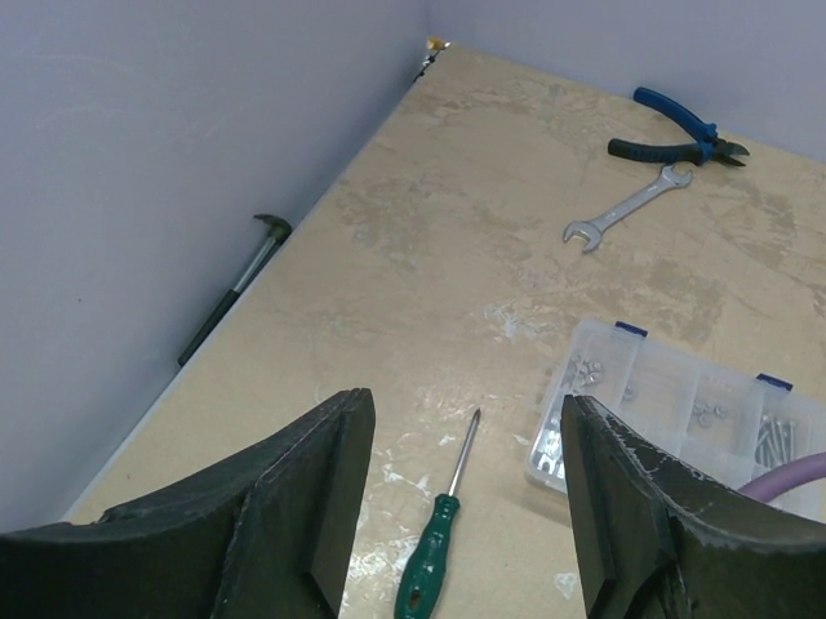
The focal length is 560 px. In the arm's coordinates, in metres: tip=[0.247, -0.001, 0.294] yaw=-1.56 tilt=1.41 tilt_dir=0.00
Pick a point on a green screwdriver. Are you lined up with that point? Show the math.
Green screwdriver: at (425, 570)
Where the gripper would land if it went straight down: (460, 567)
Offset right in the image ~ -0.023 m
Offset up in the image ~ -0.005 m
Image right, in the arm's axes = (cos(yaw), sin(yaw)) = (cos(-1.56), sin(-1.56)) = (0.011, -1.000)
Image up, in the arm's axes = (-sin(yaw), cos(yaw)) = (1.000, 0.011)
Move = offset right * image right + offset up * image up = -0.023 * (0.011, -1.000) + (-0.005) * (1.000, 0.011) = (-0.005, 0.023) m
Target = tip + move = (0.247, -0.001) + (-0.005, 0.023) = (0.242, 0.022) m
Distance to move = sqrt((-0.005)**2 + 0.023**2) = 0.024 m
Lined up (within 0.02 m)? 0.024 >= 0.02, so no
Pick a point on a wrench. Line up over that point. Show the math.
Wrench: at (589, 228)
Where the gripper would land if it went straight down: (460, 567)
Offset right in the image ~ 0.115 m
Offset up in the image ~ 0.305 m
Image right, in the arm's axes = (cos(yaw), sin(yaw)) = (cos(-1.56), sin(-1.56)) = (0.011, -1.000)
Image up, in the arm's axes = (-sin(yaw), cos(yaw)) = (1.000, 0.011)
Move = offset right * image right + offset up * image up = 0.115 * (0.011, -1.000) + 0.305 * (1.000, 0.011) = (0.306, -0.112) m
Target = tip + move = (0.247, -0.001) + (0.306, -0.112) = (0.553, -0.113) m
Distance to move = sqrt(0.306**2 + (-0.112)**2) = 0.326 m
Already lined up (within 0.02 m)? 0.326 >= 0.02, so no
